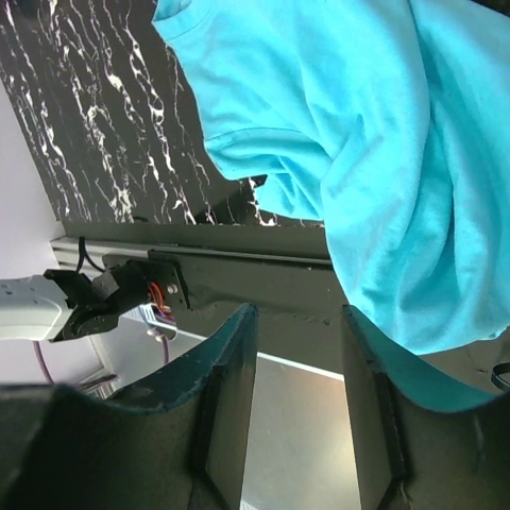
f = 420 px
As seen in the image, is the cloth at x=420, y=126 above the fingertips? Yes.
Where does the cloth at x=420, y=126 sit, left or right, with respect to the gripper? Should be right.
